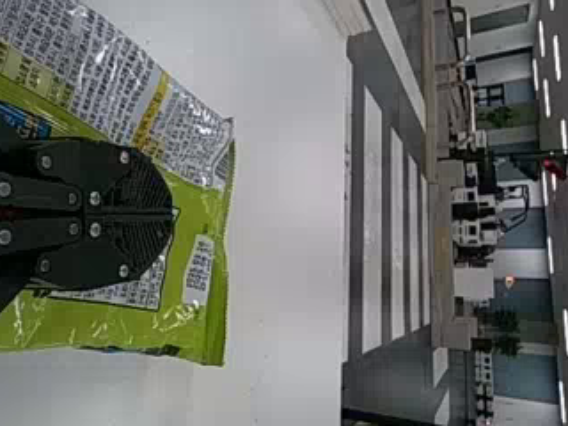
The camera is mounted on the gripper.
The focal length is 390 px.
<question>Compare the depth of the surface at (386, 107) and the surface at (435, 107). Which is farther?</question>
<answer>The surface at (435, 107)</answer>
<question>Let me check the distance from the surface at (386, 107) to the surface at (494, 362). [m]</question>
<answer>12.70 m</answer>
<question>Estimate depth: the surface at (433, 249). [m]</question>
<answer>6.44 m</answer>
